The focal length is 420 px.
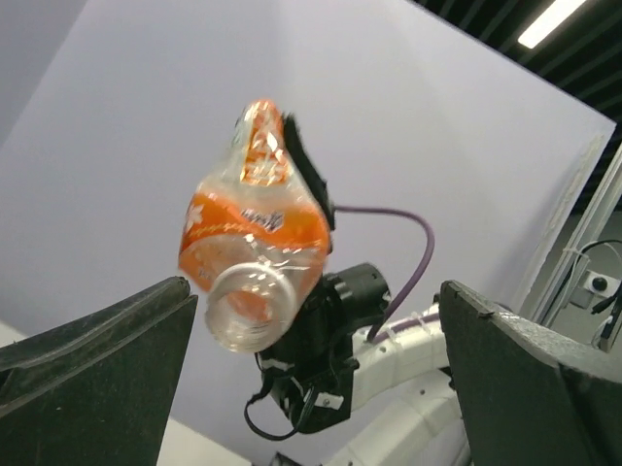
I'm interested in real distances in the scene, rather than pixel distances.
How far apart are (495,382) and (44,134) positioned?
93.4 cm

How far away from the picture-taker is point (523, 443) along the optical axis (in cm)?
8.1

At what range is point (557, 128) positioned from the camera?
0.846 m

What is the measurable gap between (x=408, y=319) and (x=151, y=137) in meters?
0.605

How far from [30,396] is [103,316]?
0.033 meters

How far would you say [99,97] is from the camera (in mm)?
817

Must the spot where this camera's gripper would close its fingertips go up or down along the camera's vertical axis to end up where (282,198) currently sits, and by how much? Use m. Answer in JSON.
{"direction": "up", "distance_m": 0.034}

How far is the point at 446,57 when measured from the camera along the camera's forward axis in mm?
825

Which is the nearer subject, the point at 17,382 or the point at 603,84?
the point at 17,382

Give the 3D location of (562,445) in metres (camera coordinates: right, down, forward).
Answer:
(0.042, 0.035, 0.067)

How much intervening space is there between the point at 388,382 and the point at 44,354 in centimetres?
39.0

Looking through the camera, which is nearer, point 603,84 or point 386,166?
point 386,166

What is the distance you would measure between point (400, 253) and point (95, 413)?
0.764 m

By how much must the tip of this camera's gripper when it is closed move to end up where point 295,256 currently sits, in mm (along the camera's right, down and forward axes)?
(-7, -9, 26)

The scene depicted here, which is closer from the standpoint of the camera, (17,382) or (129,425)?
(17,382)

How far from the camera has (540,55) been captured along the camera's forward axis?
2.718 m

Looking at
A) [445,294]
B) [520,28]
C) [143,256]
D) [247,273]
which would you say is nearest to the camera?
[445,294]

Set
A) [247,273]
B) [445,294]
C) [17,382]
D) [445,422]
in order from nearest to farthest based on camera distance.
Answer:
[17,382], [445,294], [247,273], [445,422]

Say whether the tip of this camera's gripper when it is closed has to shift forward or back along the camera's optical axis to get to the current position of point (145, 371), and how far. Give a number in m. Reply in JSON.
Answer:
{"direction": "back", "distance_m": 0.037}

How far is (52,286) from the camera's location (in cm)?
80.2

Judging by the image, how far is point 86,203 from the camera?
0.808 metres

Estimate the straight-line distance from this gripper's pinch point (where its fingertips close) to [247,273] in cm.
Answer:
2.8

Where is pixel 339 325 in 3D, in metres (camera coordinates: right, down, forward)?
(0.025, 0.080, 0.363)

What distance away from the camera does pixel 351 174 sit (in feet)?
2.680

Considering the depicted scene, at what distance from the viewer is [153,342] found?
0.117m

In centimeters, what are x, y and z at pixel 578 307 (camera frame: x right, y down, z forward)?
(47.8, 13.3, 72.3)

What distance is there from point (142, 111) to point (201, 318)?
1.345 ft
